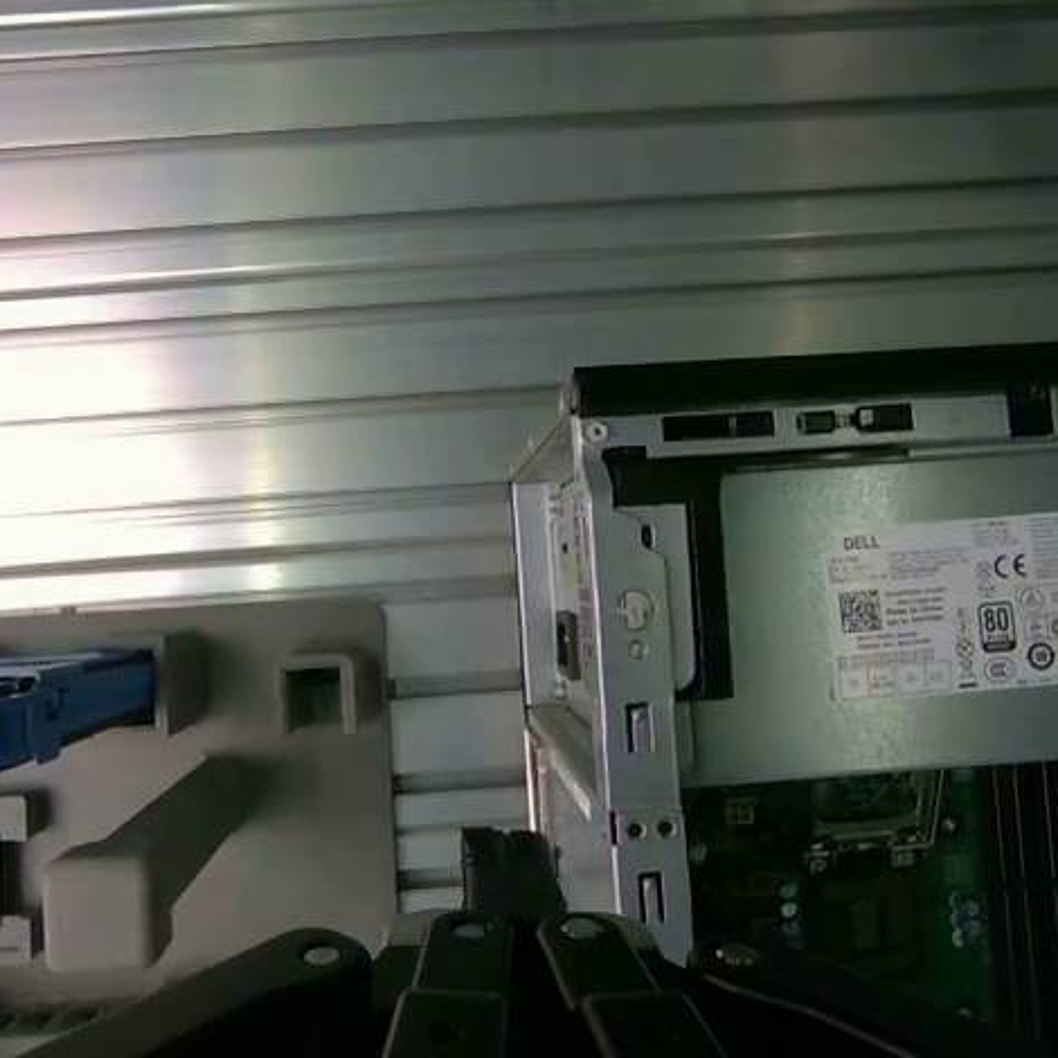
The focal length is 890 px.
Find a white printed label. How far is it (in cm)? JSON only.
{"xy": [991, 602], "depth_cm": 21.8}
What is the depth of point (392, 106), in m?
0.384
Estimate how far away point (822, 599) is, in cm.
21.7
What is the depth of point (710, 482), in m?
0.208
